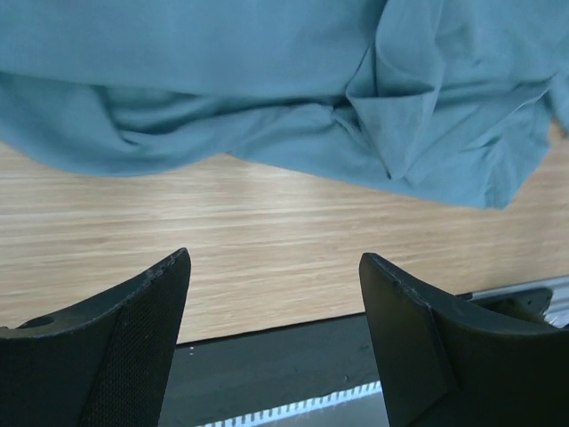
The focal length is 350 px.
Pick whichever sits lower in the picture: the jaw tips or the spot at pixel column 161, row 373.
The spot at pixel column 161, row 373
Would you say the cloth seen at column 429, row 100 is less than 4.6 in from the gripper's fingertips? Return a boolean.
False
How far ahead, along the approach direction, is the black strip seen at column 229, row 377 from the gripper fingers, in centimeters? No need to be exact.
Approx. 2 cm
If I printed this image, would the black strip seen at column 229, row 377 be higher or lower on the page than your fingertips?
Lower
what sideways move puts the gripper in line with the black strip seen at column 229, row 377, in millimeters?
55 mm to the left
